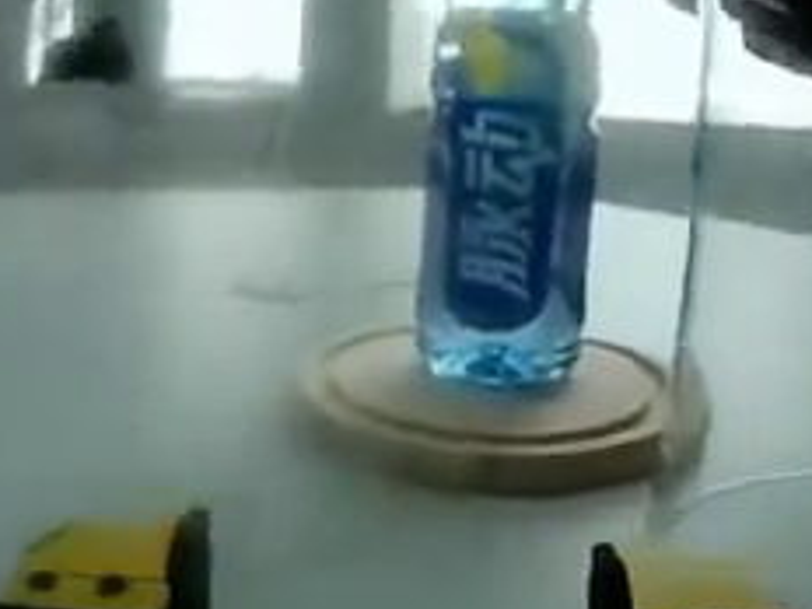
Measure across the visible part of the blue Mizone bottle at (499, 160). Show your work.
True size ≈ 6.7 cm
Endpoints: (430, 156), (597, 166)
Size in pixels = √((597 - 430)² + (166 - 156)²) = 167 px
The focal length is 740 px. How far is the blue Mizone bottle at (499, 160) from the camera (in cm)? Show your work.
Distance from the camera = focal length · true size / size in pixels = 740 · 6.7 / 167 = 29.7 cm
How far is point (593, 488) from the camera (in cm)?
24.3
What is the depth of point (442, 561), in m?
0.196
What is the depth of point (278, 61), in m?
3.006
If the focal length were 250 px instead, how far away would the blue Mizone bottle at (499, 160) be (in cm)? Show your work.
Distance from the camera = focal length · true size / size in pixels = 250 · 6.7 / 167 = 10.0 cm
